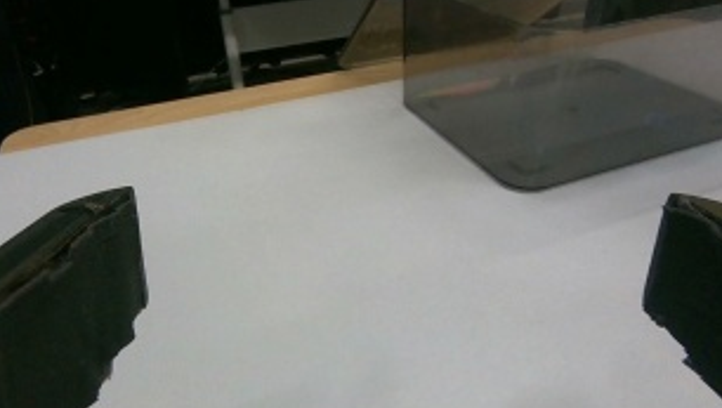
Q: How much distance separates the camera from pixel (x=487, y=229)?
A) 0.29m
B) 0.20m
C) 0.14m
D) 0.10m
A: A
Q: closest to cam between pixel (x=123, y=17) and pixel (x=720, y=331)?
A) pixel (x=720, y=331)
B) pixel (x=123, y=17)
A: A
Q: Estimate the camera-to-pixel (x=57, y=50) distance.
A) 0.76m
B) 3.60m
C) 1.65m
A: C
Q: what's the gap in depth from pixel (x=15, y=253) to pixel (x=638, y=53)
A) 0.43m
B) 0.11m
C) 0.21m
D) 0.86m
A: C
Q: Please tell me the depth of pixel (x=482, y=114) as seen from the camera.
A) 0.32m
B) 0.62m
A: A
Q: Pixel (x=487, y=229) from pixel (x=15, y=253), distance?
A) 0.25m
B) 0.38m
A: A
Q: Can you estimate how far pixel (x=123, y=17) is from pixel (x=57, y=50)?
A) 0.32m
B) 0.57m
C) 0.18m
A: A
